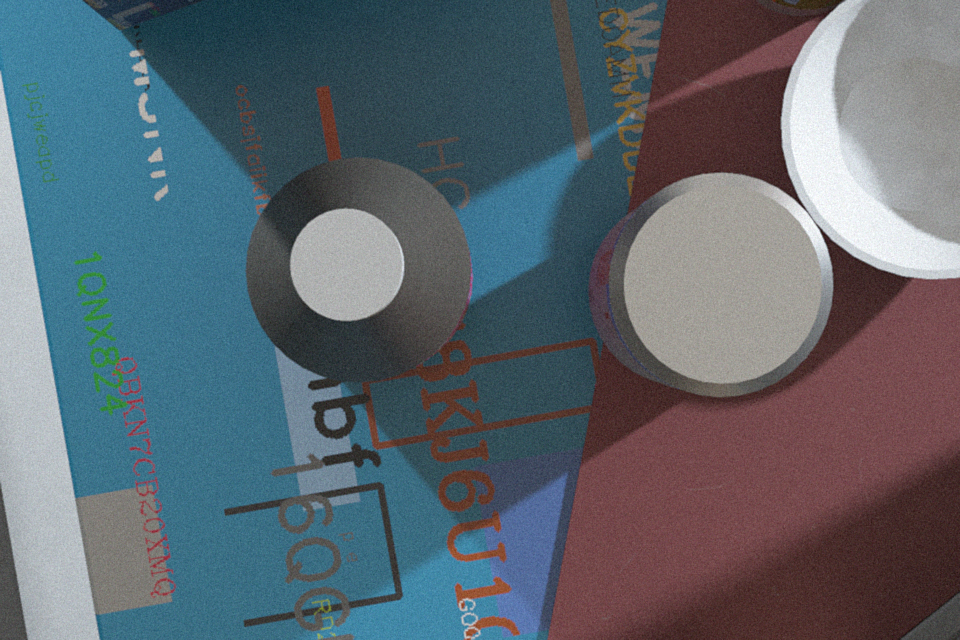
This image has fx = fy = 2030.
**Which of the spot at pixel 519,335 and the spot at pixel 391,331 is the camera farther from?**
It's the spot at pixel 519,335.

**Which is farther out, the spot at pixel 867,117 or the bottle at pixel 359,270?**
It's the spot at pixel 867,117.

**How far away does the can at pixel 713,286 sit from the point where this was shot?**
About 592 millimeters.

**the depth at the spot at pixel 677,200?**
Depth: 592 millimeters.

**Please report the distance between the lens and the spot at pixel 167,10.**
It's about 711 millimeters away.

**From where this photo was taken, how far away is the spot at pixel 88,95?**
Estimated at 717 millimeters.

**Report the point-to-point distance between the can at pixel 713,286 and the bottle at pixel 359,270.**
About 113 millimeters apart.

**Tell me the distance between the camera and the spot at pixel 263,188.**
That's 717 millimeters.

